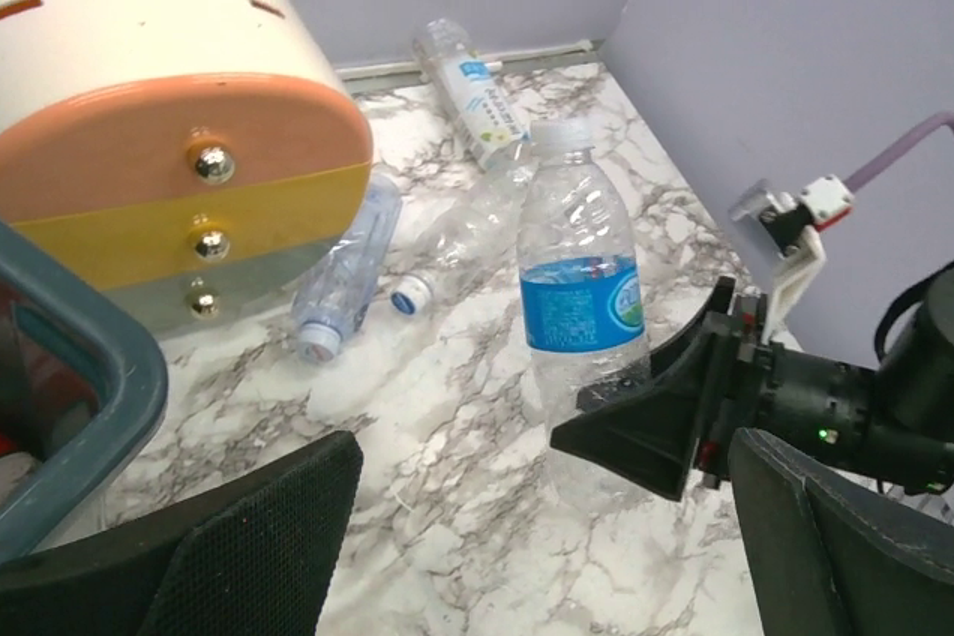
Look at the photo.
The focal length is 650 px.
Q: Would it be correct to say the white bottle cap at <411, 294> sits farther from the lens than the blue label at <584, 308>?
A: Yes
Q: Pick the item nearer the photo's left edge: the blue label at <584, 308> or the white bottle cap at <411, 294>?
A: The white bottle cap
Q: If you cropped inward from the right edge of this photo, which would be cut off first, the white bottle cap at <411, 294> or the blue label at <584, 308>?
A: The blue label
